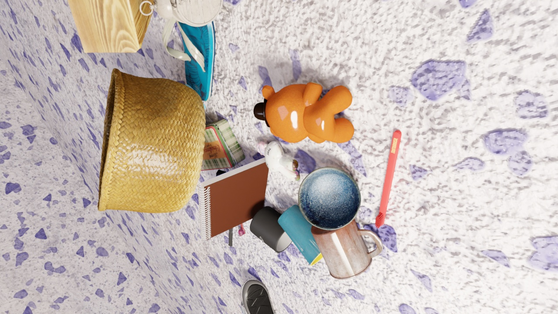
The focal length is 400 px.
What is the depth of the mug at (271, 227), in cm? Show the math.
Endpoints: (255, 214), (291, 243)
Real size ≈ 11.2 cm
Size in the image = √((291 − 255)² + (243 − 214)²) = 46 px
Distance = focal length × real size / size in the image = 400 × 11.2 / 46 = 97.4 cm
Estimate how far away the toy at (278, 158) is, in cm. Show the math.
Endpoints: (260, 141), (297, 180)
Real size ≈ 11.4 cm
Size in the image = √((297 − 260)² + (180 − 141)²) = 54 px
Distance = focal length × real size / size in the image = 400 × 11.4 / 54 = 84.4 cm
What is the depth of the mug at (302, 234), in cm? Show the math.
Endpoints: (285, 210), (319, 260)
Real size ≈ 13.3 cm
Size in the image = √((319 − 285)² + (260 − 210)²) = 60 px
Distance = focal length × real size / size in the image = 400 × 13.3 / 60 = 88.7 cm
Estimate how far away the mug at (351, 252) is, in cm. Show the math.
Endpoints: (313, 226), (337, 278)
Real size ≈ 11.2 cm
Size in the image = √((337 − 313)² + (278 − 226)²) = 57 px
Distance = focal length × real size / size in the image = 400 × 11.2 / 57 = 78.6 cm
